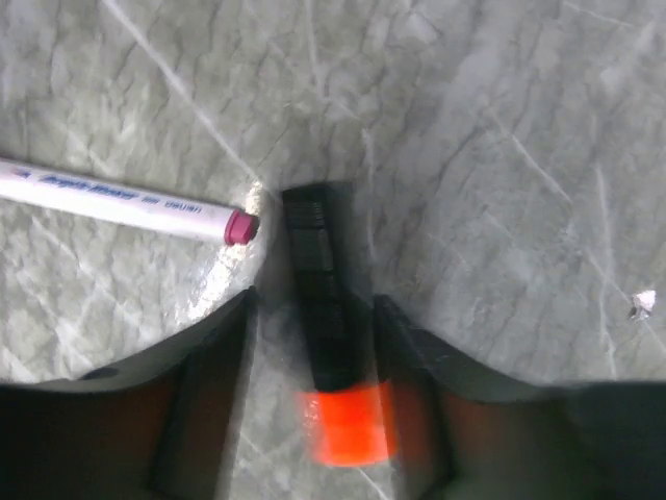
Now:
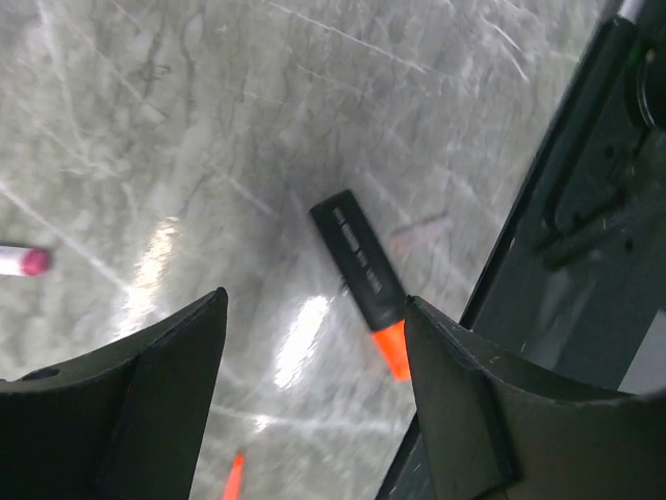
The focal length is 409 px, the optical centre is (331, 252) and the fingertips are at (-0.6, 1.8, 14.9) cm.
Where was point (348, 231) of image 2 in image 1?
out of view
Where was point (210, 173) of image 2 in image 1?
[486, 126]
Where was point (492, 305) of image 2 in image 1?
out of view
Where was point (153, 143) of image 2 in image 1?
[415, 74]
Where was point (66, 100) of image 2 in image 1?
[306, 5]
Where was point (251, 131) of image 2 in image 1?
[559, 66]
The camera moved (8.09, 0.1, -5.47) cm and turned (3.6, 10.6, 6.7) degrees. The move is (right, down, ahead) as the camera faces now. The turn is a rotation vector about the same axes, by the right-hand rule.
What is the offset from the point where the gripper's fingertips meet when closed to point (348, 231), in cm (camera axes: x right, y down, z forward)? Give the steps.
Match in image 1: out of view, so can't triangulate
Depth ≈ 20.6 cm
Right of the camera = (x − centre x) × depth ÷ focal length = (348 − 331) × 20.6 ÷ 409 = 0.9 cm
Down from the camera = (y − centre y) × depth ÷ focal length = (231 − 252) × 20.6 ÷ 409 = -1.1 cm
Offset = (right, down, depth) − fingertips = (0.9, -1.1, 20.6) − (-0.6, 1.8, 14.9) = (1.5, -2.9, 5.7) cm
Is that point where the fingertips would close? no
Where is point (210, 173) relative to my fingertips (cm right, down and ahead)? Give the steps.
Match in image 1: (486, 126)
Lens distortion: small
With the camera's turn undone = (486, 126) rotated by (-3.6, -10.6, -6.7) degrees = (389, 147)
Disparity in x = 389 − 210 = 179 px
Pixels from centre = 389 − 331 = 58 px
Depth = (focal length × move right − pixels from centre × move ahead) ÷ disparity = (409 × 8.09 − 58 × (-5.47)) ÷ 179 = (3308.81 − (-317.26)) ÷ 179 = 3626.07 ÷ 179 = 20.3 cm
Right of the camera = (x − centre x) × depth ÷ focal length = (210 − 331) × 20.3 ÷ 409 = -6.0 cm
Down from the camera = (y − centre y) × depth ÷ focal length = (173 − 252) × 20.3 ÷ 409 = -3.9 cm
Offset = (right, down, depth) − fingertips = (-6.0, -3.9, 20.3) − (-0.6, 1.8, 14.9) = (-5.4, -5.7, 5.4) cm
Is that point where the fingertips would close? no
